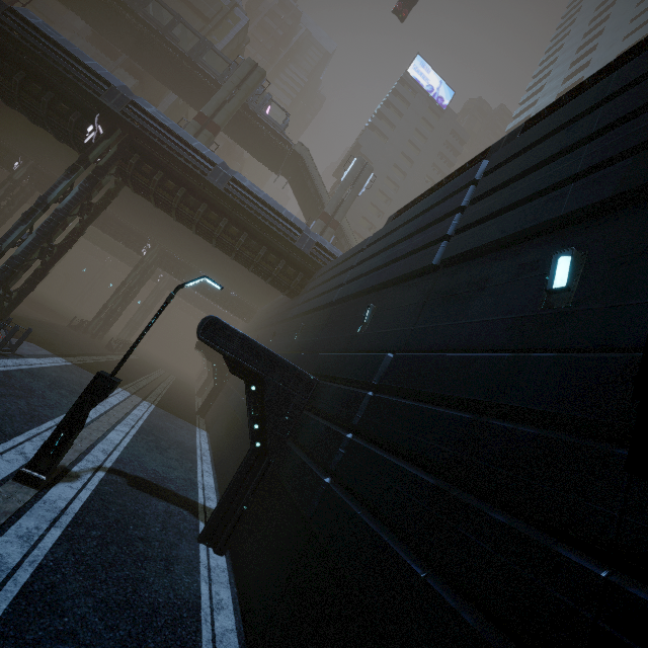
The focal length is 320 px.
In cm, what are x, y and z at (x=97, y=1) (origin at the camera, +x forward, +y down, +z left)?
(2931, -2918, 2047)

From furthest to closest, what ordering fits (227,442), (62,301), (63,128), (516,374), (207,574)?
1. (62,301)
2. (63,128)
3. (227,442)
4. (207,574)
5. (516,374)

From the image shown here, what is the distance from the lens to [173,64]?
31.3 m

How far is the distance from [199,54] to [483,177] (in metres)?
36.1

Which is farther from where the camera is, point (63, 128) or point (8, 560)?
point (63, 128)

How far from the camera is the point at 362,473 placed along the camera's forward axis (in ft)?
17.7

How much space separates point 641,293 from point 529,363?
1.34 metres

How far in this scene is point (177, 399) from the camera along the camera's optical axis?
2678 centimetres

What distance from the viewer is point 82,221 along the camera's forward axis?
17984 mm

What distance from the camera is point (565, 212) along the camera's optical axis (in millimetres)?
4934

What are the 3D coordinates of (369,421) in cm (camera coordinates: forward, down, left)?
(611, 184, -85)

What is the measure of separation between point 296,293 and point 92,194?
42.9ft

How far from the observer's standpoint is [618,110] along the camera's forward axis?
207 inches

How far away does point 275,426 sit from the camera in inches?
344

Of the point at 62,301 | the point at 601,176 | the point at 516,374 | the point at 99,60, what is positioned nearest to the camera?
the point at 516,374

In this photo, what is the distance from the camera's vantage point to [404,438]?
5039 mm

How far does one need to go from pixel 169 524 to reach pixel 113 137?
1913 centimetres

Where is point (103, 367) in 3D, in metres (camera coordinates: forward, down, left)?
(22.66, 3.01, 15.40)

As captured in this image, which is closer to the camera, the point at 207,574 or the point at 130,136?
the point at 207,574

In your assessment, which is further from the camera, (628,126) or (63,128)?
(63,128)

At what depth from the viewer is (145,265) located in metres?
37.5

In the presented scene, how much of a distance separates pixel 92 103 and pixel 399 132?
169 ft

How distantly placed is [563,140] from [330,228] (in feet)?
91.2
